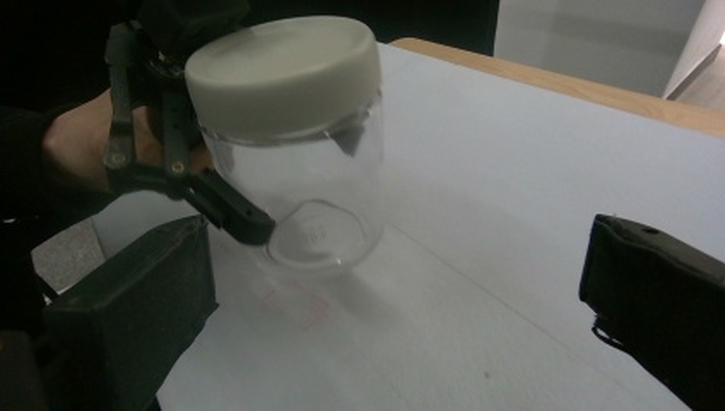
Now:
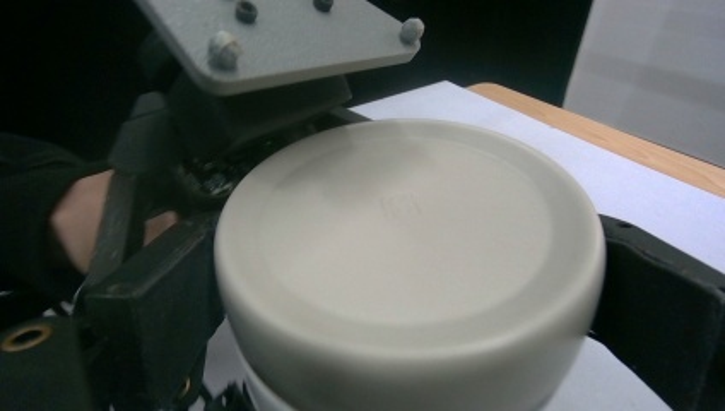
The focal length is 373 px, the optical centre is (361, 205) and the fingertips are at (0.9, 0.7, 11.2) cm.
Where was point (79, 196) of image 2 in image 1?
[64, 123]
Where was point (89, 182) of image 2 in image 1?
[69, 113]
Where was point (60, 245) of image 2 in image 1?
[57, 161]
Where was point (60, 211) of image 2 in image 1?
[50, 137]
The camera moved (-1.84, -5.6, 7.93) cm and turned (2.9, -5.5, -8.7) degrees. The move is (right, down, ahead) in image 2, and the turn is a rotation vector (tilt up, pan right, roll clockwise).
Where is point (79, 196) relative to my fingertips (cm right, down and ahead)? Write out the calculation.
In image 1: (64, 123)
Lens distortion: small
Corrected for the turn = (64, 123) rotated by (-2.9, 5.5, 8.7) degrees = (134, 109)
Disparity in y = 109 - 196 = -87 px
Pixels from centre = 109 - 205 = -96 px
Depth = (focal length · move down - pixels from centre · move ahead) / disparity = (373 · (-5.6) - (-96) · 7.93) / (-87) = (-2088.8 - (-761.28)) / (-87) = -1327.52 / (-87) = 15.3 cm
Right of the camera = (x - centre x) · depth / focal length = (79 - 361) · 15.3 / 373 = -11.6 cm
Down from the camera = (y - centre y) · depth / focal length = (196 - 205) · 15.3 / 373 = -0.4 cm
From the fingertips = (right, down, depth) - fingertips = (-11.6, -0.4, 15.3) - (0.9, 0.7, 11.2) = (-12.5, -1.1, 4.1) cm
Is that point where the fingertips would close? no
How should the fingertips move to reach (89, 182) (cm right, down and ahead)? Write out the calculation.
In image 1: (69, 113)
Lens distortion: small
Corrected for the turn = (69, 113) rotated by (-2.9, 5.5, 8.7) degrees = (140, 101)
Disparity in y = 101 - 182 = -81 px
Pixels from centre = 101 - 205 = -104 px
Depth = (focal length · move down - pixels from centre · move ahead) / disparity = (373 · (-5.6) - (-104) · 7.93) / (-81) = (-2088.8 - (-824.72)) / (-81) = -1264.08 / (-81) = 15.6 cm
Right of the camera = (x - centre x) · depth / focal length = (89 - 361) · 15.6 / 373 = -11.4 cm
Down from the camera = (y - centre y) · depth / focal length = (182 - 205) · 15.6 / 373 = -1.0 cm
From the fingertips = (right, down, depth) - fingertips = (-11.4, -1.0, 15.6) - (0.9, 0.7, 11.2) = (-12.3, -1.7, 4.4) cm
Is that point where the fingertips would close? no
